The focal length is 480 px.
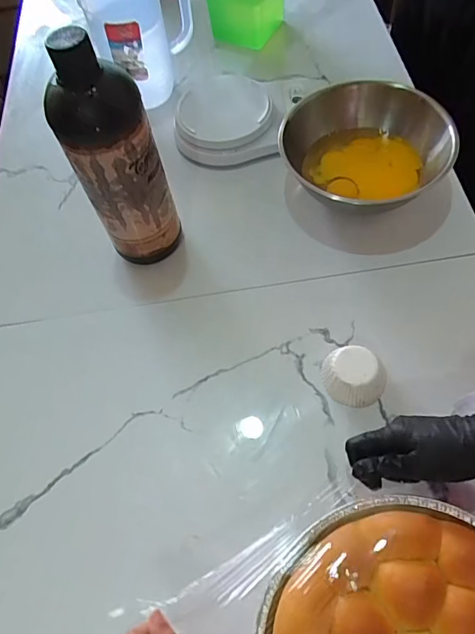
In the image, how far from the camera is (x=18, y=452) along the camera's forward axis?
0.48 m

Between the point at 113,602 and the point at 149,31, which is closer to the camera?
the point at 113,602

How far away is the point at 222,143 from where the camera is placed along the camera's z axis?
59.2 cm

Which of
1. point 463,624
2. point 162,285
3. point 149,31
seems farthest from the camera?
point 149,31

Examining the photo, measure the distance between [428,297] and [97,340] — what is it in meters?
0.36

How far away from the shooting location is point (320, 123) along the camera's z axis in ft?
1.93

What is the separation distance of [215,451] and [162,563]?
103 millimetres

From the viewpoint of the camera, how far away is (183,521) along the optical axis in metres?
0.43

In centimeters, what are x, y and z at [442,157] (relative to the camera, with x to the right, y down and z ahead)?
(21.1, -16.4, 48.9)

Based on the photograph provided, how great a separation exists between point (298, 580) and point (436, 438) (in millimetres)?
150

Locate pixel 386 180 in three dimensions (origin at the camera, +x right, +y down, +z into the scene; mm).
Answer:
(183, -167, 583)

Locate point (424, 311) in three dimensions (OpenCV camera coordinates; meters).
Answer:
(0.198, -0.006, 0.505)

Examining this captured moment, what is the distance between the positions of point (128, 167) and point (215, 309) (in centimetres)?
17.3

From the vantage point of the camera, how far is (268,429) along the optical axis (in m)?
0.46

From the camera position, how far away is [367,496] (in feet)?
1.29

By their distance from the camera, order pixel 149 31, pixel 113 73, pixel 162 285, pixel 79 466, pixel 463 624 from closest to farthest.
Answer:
pixel 463 624 → pixel 113 73 → pixel 79 466 → pixel 162 285 → pixel 149 31

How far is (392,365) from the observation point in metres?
0.48

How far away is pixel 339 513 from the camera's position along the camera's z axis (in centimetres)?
38.1

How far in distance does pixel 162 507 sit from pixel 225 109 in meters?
0.48

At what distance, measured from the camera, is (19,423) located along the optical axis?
492 mm

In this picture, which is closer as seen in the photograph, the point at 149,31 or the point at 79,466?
the point at 79,466

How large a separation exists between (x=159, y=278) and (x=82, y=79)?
22.4cm

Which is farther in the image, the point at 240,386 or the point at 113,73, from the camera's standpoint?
the point at 240,386
